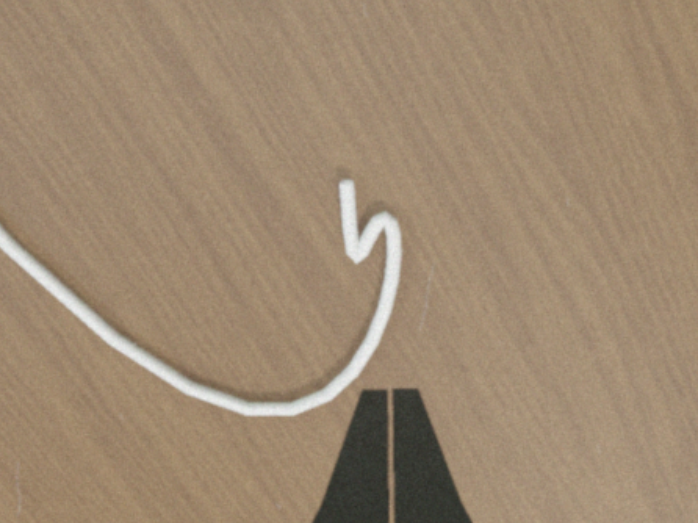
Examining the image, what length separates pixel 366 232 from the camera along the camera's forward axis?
196mm

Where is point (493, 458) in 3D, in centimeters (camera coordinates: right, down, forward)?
(4.6, 6.2, 22.9)

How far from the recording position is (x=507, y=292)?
204mm

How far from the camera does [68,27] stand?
0.598 feet

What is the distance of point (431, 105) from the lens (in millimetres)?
184

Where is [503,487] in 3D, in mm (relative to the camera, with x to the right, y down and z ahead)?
(50, 73, 233)

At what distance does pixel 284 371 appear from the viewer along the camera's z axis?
0.723 feet

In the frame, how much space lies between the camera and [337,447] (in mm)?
231

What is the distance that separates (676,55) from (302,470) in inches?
6.49

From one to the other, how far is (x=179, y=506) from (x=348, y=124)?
141mm

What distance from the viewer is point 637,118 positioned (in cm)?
18.1

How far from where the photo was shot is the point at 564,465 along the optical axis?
22.8 cm

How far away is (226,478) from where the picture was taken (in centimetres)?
23.9

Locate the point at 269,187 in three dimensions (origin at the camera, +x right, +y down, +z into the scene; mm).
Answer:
(-21, -20, 196)

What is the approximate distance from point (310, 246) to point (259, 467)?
79 mm
